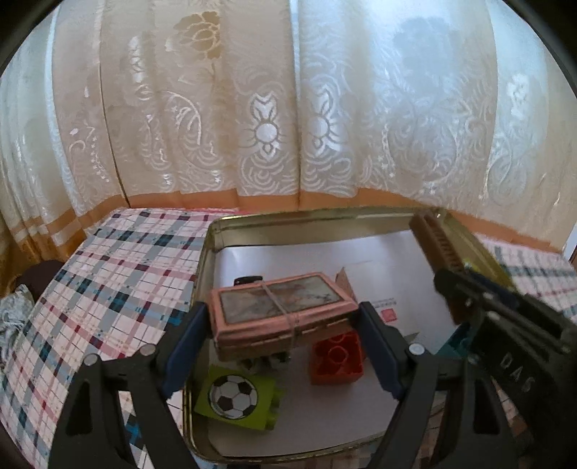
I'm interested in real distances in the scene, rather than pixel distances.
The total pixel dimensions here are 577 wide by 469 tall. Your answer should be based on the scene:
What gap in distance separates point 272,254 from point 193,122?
0.199 m

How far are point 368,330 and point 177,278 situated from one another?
0.195m

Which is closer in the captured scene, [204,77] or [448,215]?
[204,77]

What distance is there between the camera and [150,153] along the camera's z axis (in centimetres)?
26.6

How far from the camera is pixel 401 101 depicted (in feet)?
0.659

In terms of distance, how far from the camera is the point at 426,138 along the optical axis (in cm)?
21.1

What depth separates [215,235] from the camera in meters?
0.207

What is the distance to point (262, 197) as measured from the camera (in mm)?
294

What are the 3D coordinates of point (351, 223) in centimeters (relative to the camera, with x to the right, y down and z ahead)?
(7.7, -2.6, 23.9)

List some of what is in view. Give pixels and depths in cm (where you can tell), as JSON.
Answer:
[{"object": "red brick", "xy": [337, 359], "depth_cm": 12.6}, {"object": "lace curtain", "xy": [289, 108]}, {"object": "pink box", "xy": [281, 318], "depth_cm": 9.6}, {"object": "gold metal tray", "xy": [213, 249]}]

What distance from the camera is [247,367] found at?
10.4 centimetres

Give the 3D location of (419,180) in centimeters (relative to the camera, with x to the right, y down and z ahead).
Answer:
(18.9, -9.1, 25.1)

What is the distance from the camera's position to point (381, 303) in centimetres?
15.1

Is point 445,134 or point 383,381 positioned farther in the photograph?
point 445,134

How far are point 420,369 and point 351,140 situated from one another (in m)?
0.238

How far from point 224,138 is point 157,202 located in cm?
16.9

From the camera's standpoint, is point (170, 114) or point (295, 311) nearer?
point (295, 311)

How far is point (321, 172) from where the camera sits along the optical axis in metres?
0.253
